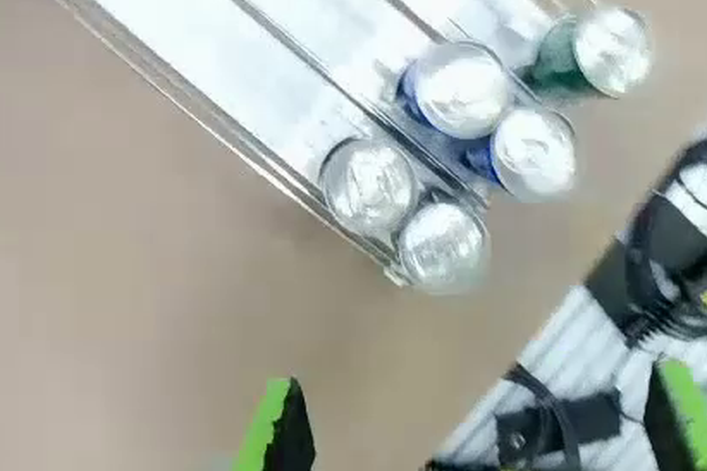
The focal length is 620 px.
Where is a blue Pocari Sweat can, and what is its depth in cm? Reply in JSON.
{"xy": [528, 155], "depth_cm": 33.4}
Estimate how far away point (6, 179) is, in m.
0.415
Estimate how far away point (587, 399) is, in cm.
68.4
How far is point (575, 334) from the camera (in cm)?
67.1
